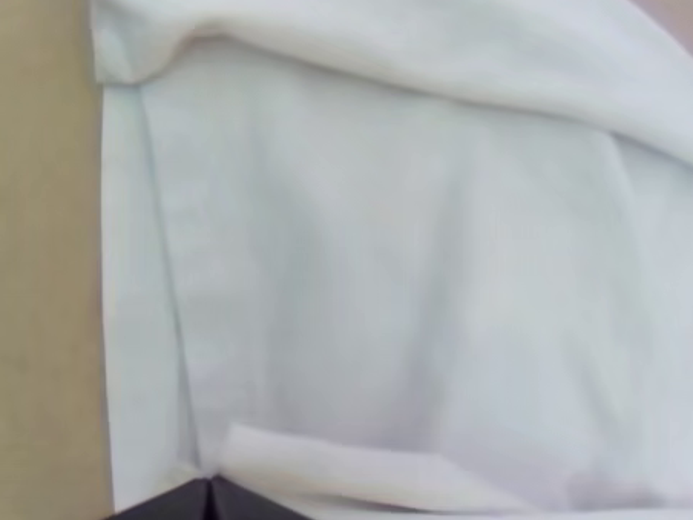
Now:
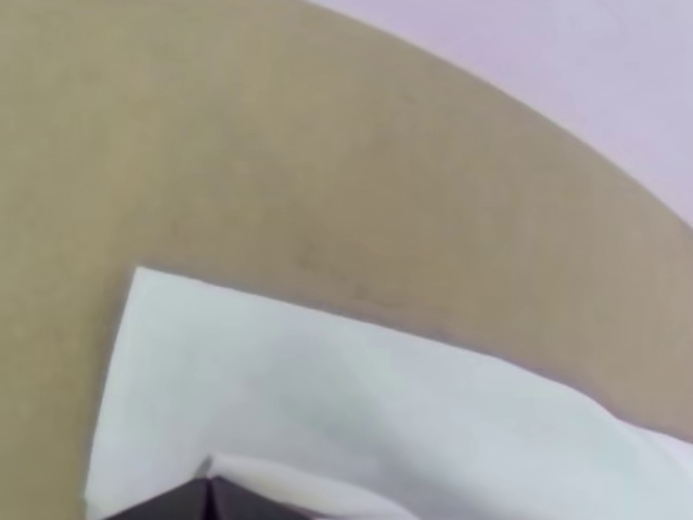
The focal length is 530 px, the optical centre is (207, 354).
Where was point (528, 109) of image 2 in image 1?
out of view
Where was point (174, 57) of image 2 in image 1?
out of view
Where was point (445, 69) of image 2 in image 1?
out of view
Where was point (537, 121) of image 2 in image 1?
out of view
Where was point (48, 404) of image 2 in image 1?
out of view
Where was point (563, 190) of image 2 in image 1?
out of view
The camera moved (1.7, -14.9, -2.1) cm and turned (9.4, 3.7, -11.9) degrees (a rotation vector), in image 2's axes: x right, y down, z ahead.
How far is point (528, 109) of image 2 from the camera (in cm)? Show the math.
In image 1: out of view, so can't triangulate
Depth ≈ 24.4 cm
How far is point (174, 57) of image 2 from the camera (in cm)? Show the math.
In image 1: out of view, so can't triangulate
Depth ≈ 21.4 cm
